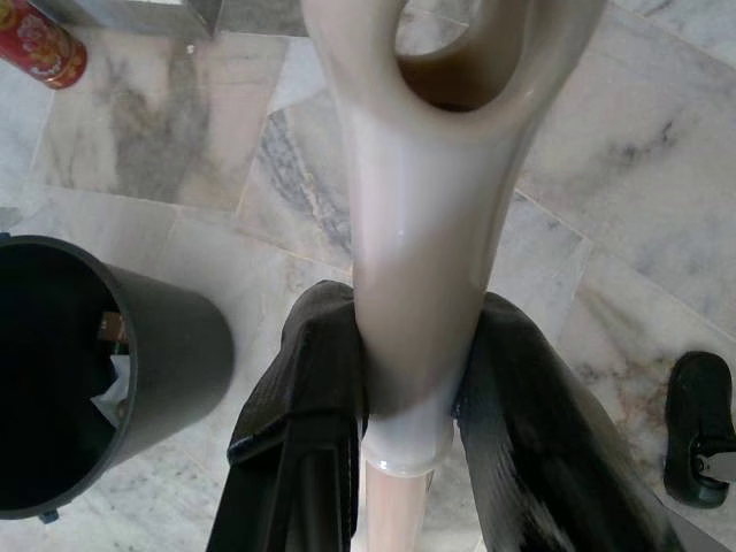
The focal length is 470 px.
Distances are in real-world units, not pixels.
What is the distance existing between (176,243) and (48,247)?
29.4 centimetres

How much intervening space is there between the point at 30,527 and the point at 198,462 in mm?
324

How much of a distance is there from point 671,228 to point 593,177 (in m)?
0.13

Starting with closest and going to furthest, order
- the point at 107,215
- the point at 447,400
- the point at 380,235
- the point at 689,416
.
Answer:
the point at 380,235, the point at 447,400, the point at 689,416, the point at 107,215

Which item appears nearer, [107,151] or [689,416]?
[689,416]

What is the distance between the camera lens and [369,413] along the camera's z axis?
0.273ft

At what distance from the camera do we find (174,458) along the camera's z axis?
74.9cm

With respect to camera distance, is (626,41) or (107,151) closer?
(626,41)

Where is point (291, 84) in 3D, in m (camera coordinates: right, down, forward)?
(-0.135, -0.326, 0.786)

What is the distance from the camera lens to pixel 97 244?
32.37 inches

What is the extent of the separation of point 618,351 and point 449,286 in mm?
684

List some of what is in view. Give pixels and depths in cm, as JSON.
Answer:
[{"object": "beige handle", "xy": [431, 231], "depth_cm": 6.2}]

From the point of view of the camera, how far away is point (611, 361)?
25.79 inches

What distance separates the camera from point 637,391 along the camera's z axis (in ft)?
2.12

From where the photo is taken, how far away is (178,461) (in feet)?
2.45

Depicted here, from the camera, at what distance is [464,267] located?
0.07m

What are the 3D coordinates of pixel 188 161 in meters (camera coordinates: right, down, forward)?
(-0.319, -0.202, 0.810)

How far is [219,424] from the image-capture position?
29.18 inches
